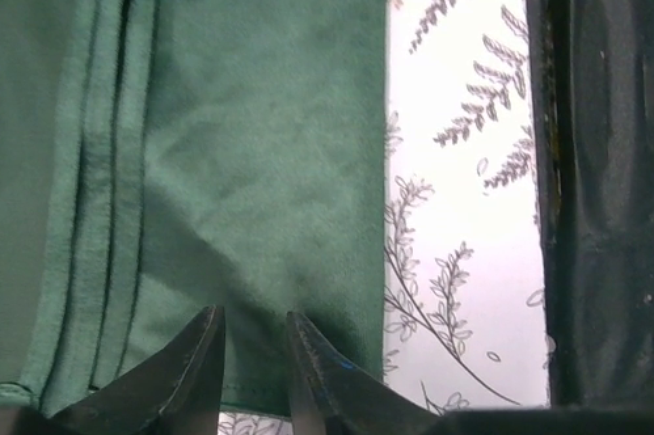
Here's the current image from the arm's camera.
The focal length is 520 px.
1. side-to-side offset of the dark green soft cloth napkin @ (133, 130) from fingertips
Roughly 3.8 cm left for the dark green soft cloth napkin.
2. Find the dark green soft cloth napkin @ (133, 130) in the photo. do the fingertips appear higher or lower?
The fingertips are lower in the photo.
